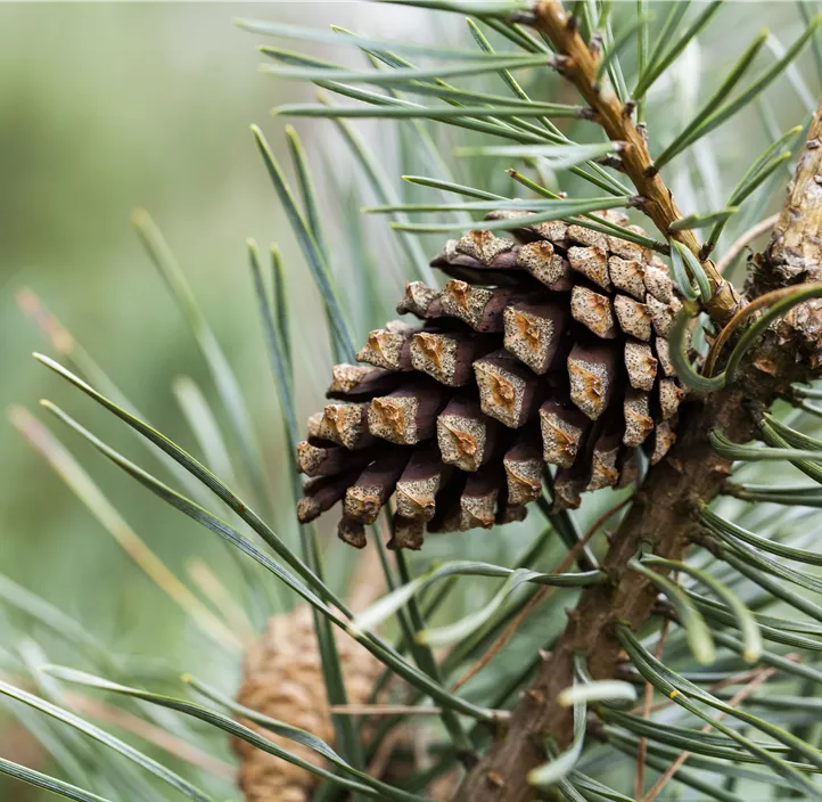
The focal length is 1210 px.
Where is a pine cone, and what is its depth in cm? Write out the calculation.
Position in the image: (502, 385)
Edges: (301, 512), (670, 279)
Apparent size = √((670 - 301)² + (512 - 279)²) = 436 px
Physical size ≈ 5.0 cm
Depth = focal length × physical size / apparent size = 1210 × 5.0 / 436 = 13.9 cm
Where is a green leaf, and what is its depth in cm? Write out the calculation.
Position in the image: (289, 581)
Edges: (48, 408), (490, 713)
Apparent size = √((490 - 48)² + (713 - 408)²) = 537 px
Physical size ≈ 6.0 cm
Depth = focal length × physical size / apparent size = 1210 × 6.0 / 537 = 13.5 cm
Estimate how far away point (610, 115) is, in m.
0.129
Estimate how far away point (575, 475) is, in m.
0.142
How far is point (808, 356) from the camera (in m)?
0.135
